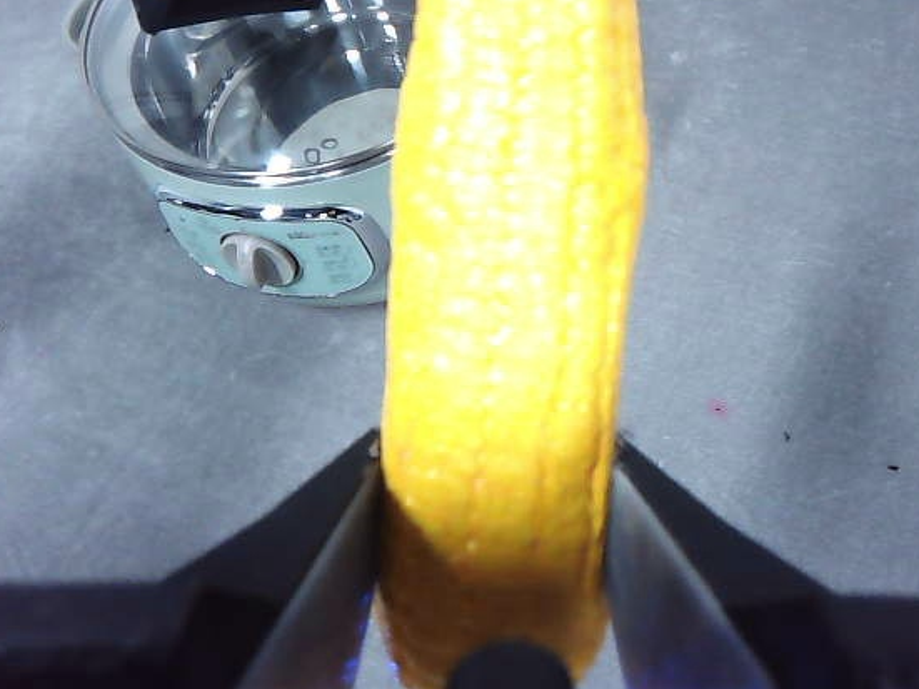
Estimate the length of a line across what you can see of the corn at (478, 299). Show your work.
True size ≈ 3.3 cm
Endpoints: (388, 295), (628, 306)
Size in pixels = √((628 - 388)² + (306 - 295)²) = 240 px
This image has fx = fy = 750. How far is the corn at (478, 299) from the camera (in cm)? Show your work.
Depth = focal length × true size / size in pixels = 750 × 3.3 / 240 = 10.3 cm
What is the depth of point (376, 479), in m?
0.11
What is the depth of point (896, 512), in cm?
38.0
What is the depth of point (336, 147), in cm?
50.5
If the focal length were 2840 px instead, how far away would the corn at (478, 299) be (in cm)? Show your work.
Depth = focal length × true size / size in pixels = 2840 × 3.3 / 240 = 39.0 cm
